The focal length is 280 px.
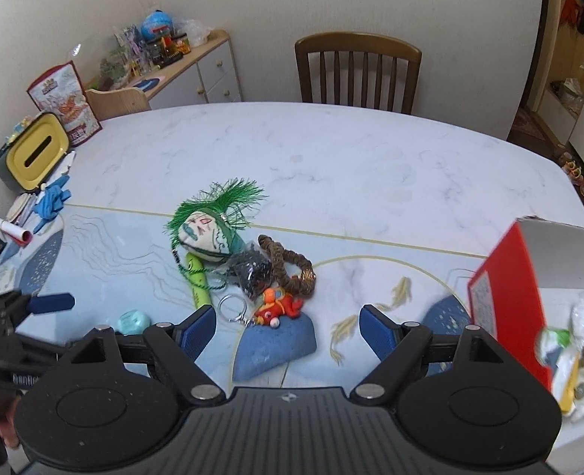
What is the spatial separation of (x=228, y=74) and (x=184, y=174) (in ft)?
2.725

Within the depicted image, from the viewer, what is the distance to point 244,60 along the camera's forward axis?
3.335ft

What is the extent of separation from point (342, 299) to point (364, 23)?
1040 millimetres

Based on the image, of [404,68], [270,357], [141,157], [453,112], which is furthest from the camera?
[453,112]

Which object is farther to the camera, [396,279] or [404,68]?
[404,68]

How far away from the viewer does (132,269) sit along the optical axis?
0.309m

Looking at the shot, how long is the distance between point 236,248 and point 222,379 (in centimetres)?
13.2

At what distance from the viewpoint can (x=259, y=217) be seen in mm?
337

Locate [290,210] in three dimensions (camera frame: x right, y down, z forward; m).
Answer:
(-0.002, -0.032, 0.340)

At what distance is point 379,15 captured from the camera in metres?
0.758

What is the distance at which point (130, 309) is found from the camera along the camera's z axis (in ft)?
0.904

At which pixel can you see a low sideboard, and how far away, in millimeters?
(201, 73), 805 millimeters

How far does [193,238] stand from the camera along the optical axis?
0.271m

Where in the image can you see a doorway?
(531, 123)

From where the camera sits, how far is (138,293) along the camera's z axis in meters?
0.288

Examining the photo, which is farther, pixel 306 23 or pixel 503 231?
pixel 306 23

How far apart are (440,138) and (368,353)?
377mm

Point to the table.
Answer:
[328,157]

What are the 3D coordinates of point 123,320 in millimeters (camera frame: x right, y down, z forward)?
(-175, 86, 245)

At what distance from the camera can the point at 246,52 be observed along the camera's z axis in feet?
3.228

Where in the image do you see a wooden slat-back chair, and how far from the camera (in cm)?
(358, 41), 78.9 cm
